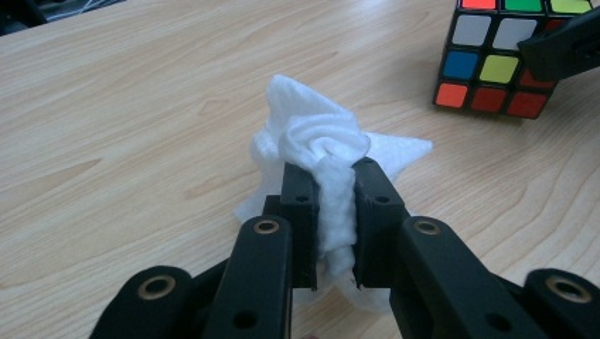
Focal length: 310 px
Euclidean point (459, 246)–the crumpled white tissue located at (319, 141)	5.0 cm
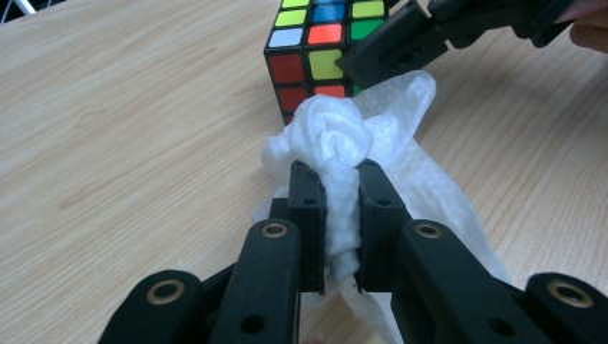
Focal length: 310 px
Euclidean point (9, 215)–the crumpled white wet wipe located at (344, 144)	18.1 cm
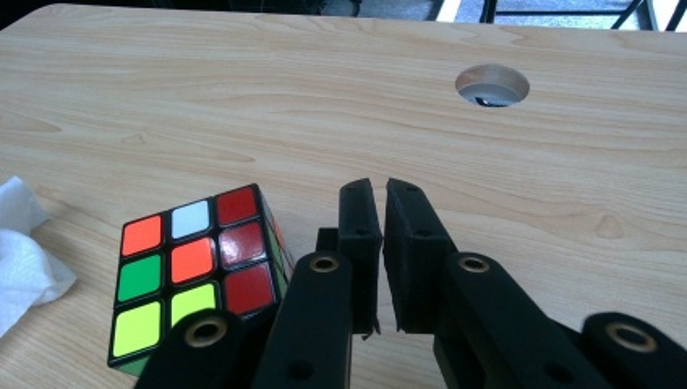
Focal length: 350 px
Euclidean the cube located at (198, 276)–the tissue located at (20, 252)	12.4 cm
